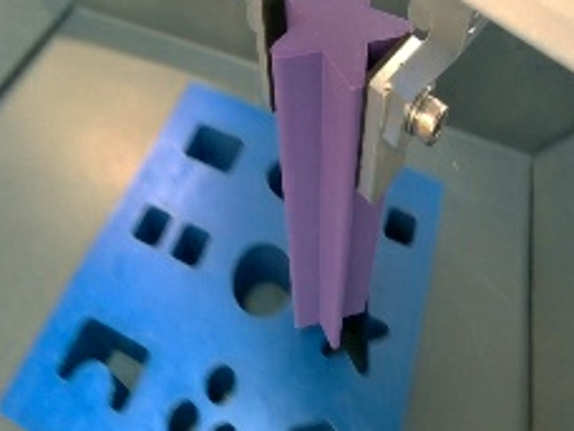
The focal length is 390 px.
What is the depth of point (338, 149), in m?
0.128
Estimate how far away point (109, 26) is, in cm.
45.9
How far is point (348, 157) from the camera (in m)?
0.126
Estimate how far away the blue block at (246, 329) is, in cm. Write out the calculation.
Real size ≈ 23.0 cm
Opposite edges: (83, 263), (407, 395)
Size in the image = √((407 − 83)² + (395 − 263)²) = 350 px
Depth = focal length × real size ÷ size in the image = 390 × 23.0 ÷ 350 = 25.6 cm
